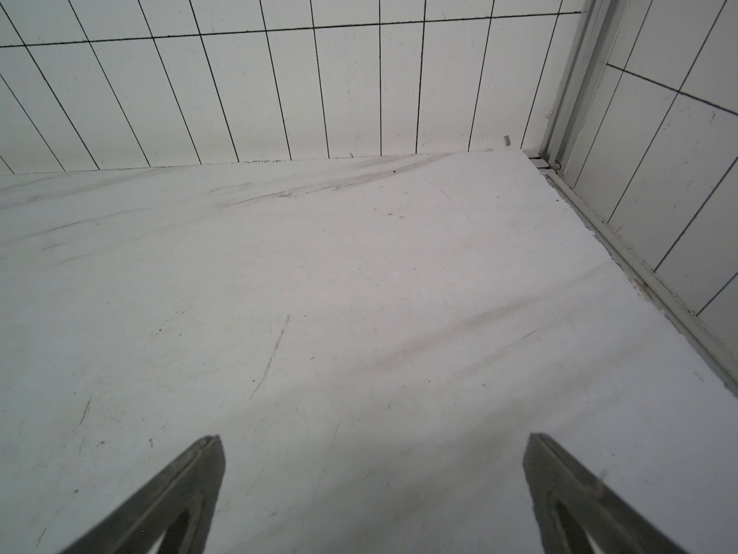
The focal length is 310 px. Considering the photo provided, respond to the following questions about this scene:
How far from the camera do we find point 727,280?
232 millimetres

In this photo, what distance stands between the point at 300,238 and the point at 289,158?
0.184 meters

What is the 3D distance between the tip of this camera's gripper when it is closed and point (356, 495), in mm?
73

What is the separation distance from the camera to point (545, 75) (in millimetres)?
388

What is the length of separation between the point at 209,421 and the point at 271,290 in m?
0.099

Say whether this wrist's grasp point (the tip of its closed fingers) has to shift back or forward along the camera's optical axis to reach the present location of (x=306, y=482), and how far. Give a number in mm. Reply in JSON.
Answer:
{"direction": "forward", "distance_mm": 59}

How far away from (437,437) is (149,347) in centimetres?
19.7

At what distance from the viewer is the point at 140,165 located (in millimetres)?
431

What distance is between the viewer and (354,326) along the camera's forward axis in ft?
0.729

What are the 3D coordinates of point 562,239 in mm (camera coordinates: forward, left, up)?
(290, -182, 33)

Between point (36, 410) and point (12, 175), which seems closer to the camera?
point (36, 410)

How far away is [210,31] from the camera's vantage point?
348 millimetres

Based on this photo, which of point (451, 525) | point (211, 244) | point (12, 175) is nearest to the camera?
point (451, 525)

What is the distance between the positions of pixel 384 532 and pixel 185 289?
0.713 ft

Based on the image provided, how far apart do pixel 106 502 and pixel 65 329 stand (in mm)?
140

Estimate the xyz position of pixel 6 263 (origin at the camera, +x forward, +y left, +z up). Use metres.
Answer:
(0.287, 0.331, 0.012)

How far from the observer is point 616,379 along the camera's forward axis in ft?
0.616

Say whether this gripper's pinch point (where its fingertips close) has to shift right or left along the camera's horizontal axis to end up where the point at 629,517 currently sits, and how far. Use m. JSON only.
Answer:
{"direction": "right", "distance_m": 0.051}

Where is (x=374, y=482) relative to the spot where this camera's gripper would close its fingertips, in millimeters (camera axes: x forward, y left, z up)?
(58, -1, -44)

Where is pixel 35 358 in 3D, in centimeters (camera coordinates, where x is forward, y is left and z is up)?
(21.1, 22.4, -5.1)

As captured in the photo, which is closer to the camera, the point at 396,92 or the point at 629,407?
the point at 629,407

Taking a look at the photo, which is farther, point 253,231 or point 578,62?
point 578,62

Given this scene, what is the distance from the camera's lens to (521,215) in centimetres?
32.1

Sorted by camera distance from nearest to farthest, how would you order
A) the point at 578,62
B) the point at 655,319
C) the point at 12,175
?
the point at 655,319
the point at 578,62
the point at 12,175

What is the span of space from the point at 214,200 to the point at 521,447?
1.199 feet

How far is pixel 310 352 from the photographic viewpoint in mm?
208

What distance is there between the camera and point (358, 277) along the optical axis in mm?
258
